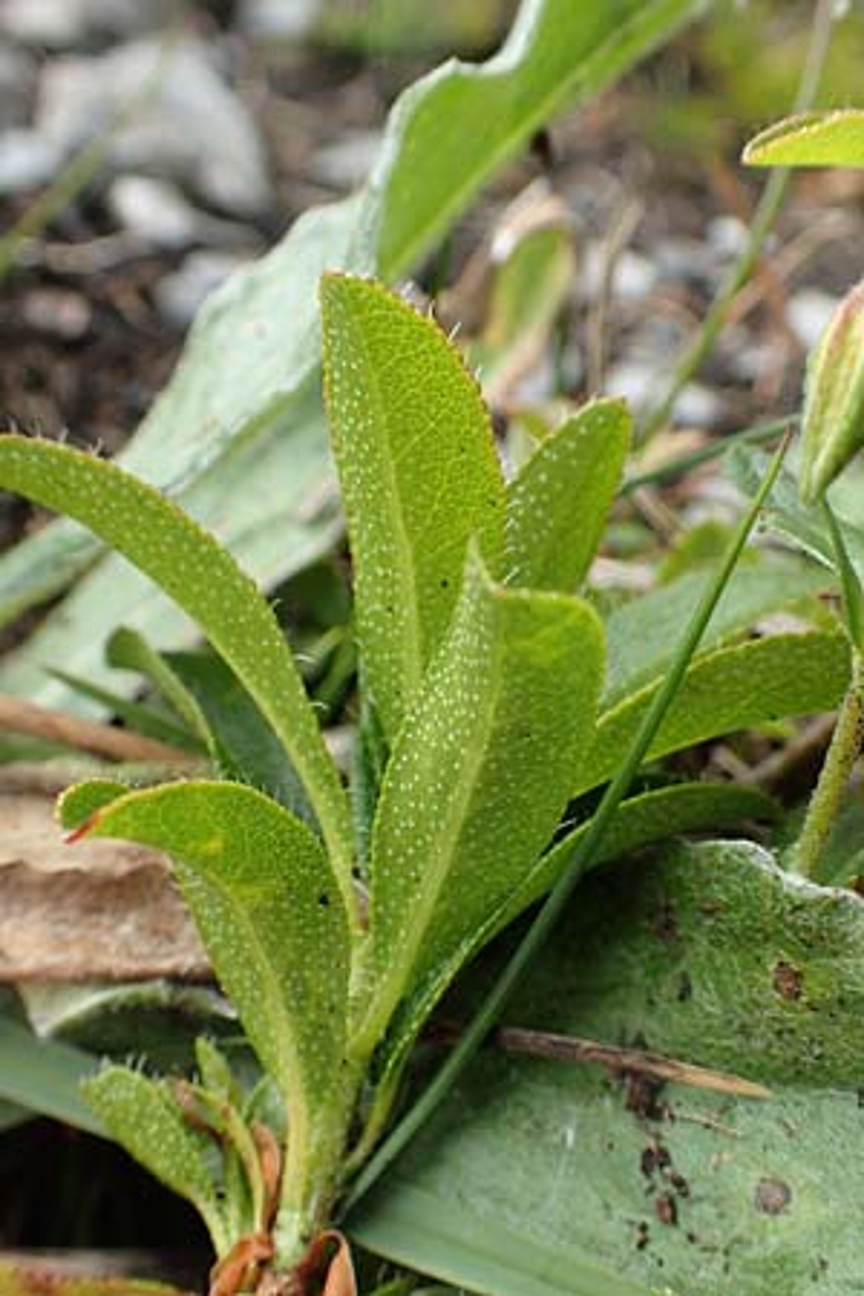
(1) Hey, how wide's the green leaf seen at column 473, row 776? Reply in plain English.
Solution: A gripper closing on the green leaf seen at column 473, row 776 needs an opening of about 0.9 centimeters.
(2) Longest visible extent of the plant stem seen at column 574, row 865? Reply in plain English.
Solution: The true length of the plant stem seen at column 574, row 865, not its pixel size, is 5.1 centimeters.
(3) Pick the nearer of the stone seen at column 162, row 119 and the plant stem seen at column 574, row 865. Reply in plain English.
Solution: Weighing the stone seen at column 162, row 119 against the plant stem seen at column 574, row 865 for camera distance, the nearer is the plant stem.
